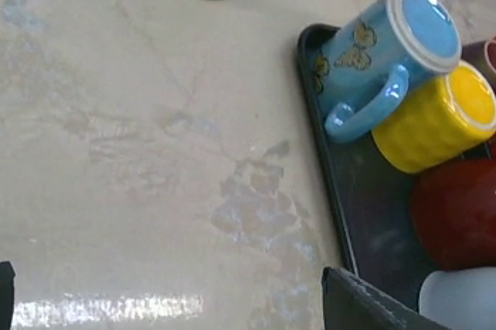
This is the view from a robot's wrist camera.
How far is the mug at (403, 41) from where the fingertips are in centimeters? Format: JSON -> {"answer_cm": 35.2}
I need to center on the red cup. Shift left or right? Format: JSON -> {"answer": "right"}
